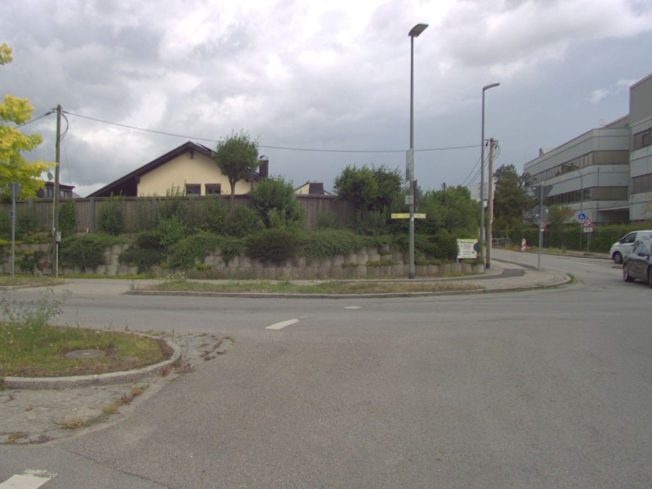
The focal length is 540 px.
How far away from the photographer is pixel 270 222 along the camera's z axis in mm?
20226

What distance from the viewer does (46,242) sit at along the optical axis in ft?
70.6

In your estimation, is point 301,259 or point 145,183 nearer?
point 301,259

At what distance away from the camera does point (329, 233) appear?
20.2 meters

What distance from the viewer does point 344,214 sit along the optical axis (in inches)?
916

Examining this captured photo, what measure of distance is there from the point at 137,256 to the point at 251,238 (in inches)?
180

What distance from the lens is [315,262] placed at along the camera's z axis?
19462 mm

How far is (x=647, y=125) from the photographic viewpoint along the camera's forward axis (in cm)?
5831

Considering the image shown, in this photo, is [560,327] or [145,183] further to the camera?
[145,183]

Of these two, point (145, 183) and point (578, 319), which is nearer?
point (578, 319)

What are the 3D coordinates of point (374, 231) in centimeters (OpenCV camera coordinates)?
(172, -45, 2048)

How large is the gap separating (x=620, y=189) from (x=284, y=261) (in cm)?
6618

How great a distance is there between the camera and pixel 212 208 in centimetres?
2112

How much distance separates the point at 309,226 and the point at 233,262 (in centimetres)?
443

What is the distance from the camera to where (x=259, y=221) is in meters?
20.1

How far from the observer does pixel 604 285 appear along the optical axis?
18.4 m

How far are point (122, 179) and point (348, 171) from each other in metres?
22.9

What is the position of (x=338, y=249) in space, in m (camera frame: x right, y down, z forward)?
(0.41, 0.15, 19.70)

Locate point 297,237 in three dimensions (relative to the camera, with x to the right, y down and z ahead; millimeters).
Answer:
(-1047, -261, 19251)

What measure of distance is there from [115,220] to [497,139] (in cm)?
1649

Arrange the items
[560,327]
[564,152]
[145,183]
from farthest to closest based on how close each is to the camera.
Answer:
[564,152], [145,183], [560,327]

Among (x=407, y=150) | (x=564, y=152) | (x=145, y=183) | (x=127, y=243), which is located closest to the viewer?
(x=407, y=150)

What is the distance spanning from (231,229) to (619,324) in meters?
13.6
